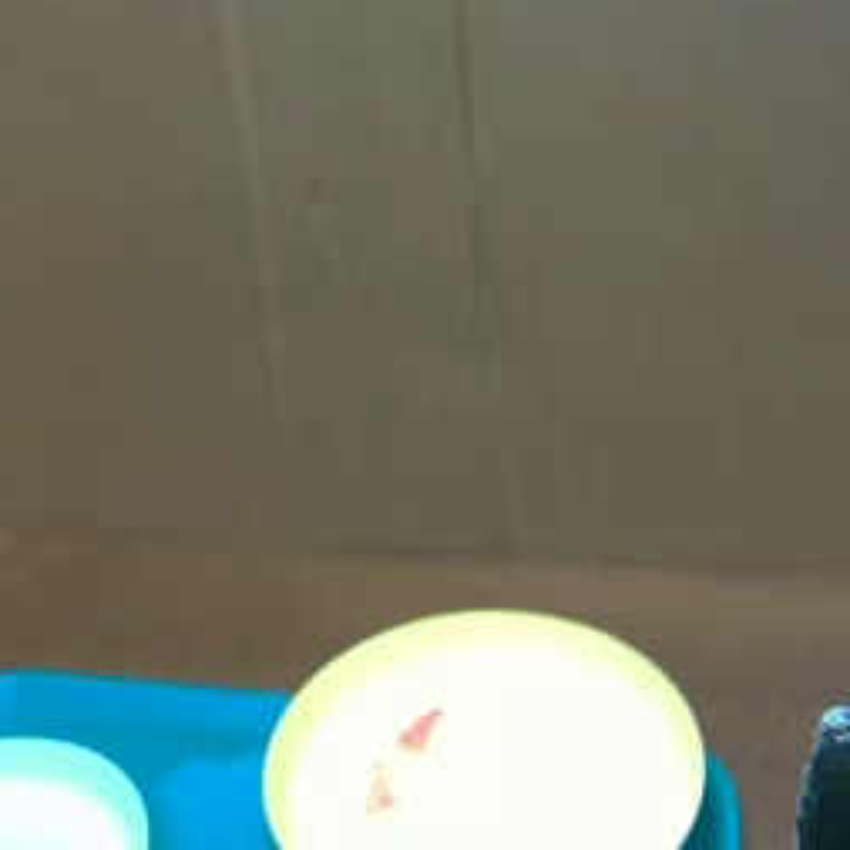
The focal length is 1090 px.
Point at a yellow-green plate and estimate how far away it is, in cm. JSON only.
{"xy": [488, 764], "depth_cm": 48.8}
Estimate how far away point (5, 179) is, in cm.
75.4
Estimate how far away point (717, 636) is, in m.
0.571
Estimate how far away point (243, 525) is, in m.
0.767
